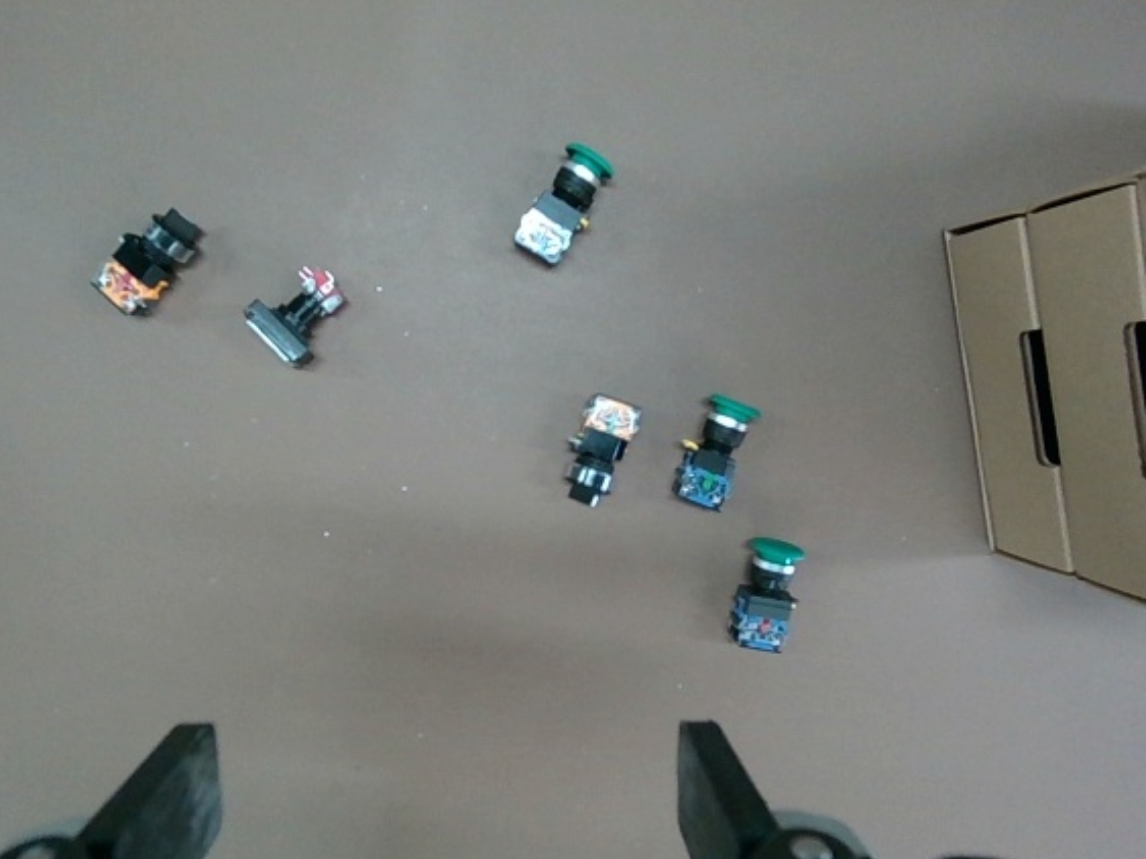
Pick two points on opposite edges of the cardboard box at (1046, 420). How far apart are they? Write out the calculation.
True size ≈ 23.4 cm
Edge pixels: (1046, 204), (1046, 564)
Size in pixels = 564 − 204 = 360 px
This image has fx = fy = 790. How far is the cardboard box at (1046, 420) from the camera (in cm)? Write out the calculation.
Distance = focal length × true size ÷ size in pixels = 790 × 23.4 ÷ 360 = 51.4 cm
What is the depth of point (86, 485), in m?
0.582
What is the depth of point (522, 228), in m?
0.540
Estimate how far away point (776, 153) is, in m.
0.557
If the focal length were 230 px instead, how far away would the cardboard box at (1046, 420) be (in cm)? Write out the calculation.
Distance = focal length × true size ÷ size in pixels = 230 × 23.4 ÷ 360 = 14.9 cm
